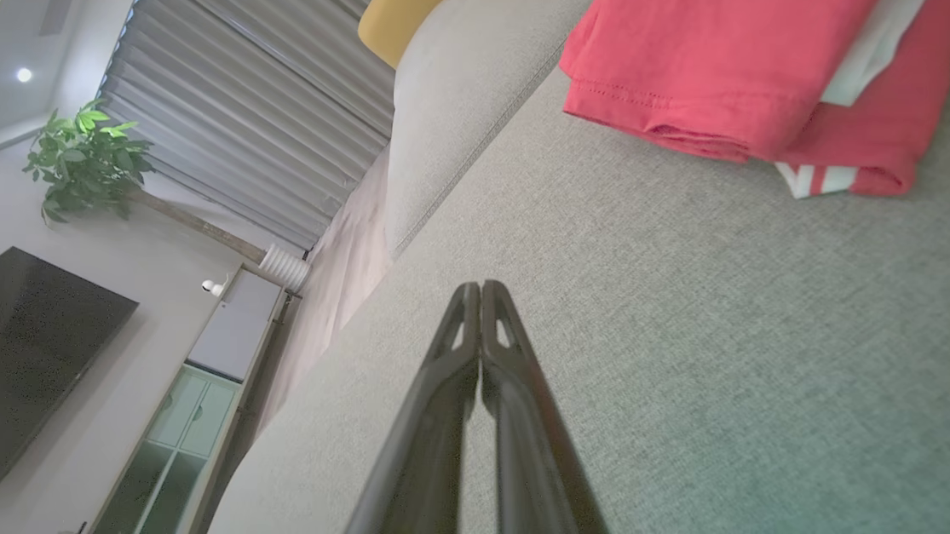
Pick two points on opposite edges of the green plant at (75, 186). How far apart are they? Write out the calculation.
Actual size ~ 74.5 cm
Edges: (57, 221), (110, 124)
Size in the image = sqrt((110 - 57)**2 + (221 - 124)**2) = 111 px
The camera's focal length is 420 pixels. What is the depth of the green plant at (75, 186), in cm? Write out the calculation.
Distance from the camera = focal length * actual size / size in the image = 420 * 74.5 / 111 = 281.9 cm
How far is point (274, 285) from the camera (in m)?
3.08
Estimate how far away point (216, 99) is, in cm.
338.2
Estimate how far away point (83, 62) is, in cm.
309.1
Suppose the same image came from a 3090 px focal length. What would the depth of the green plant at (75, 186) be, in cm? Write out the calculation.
Distance from the camera = focal length * actual size / size in the image = 3090 * 74.5 / 111 = 2073.9 cm
